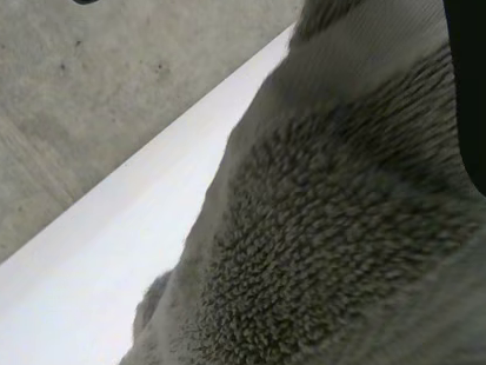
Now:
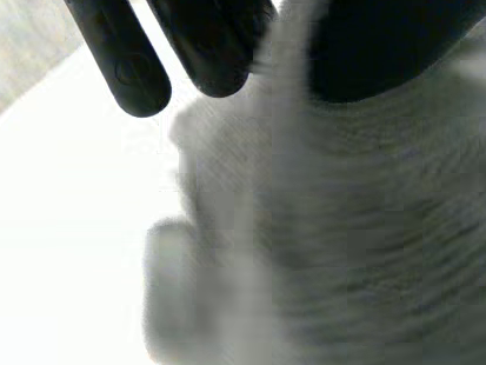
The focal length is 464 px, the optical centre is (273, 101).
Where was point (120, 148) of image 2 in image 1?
out of view
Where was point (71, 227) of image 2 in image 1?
out of view
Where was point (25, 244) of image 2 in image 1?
out of view
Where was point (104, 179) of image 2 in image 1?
out of view
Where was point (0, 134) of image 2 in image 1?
out of view
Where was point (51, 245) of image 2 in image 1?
out of view
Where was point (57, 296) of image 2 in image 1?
out of view
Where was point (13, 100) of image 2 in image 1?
out of view
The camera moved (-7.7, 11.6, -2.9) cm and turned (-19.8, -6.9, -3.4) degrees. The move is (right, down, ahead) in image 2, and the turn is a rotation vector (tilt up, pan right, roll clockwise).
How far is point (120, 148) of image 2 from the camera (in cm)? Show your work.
Match in image 1: out of view, so can't triangulate
Depth by eye ≈ 38.5 cm
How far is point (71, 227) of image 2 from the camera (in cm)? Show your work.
Match in image 1: out of view, so can't triangulate
Depth by eye ≈ 34.3 cm
